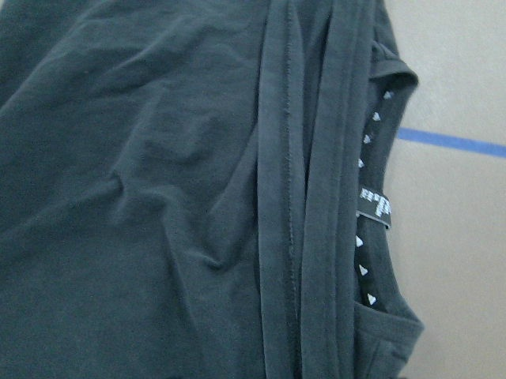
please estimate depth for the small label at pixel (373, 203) Roughly 25.0 cm.
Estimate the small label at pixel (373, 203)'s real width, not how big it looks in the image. Close to 2.2 cm.
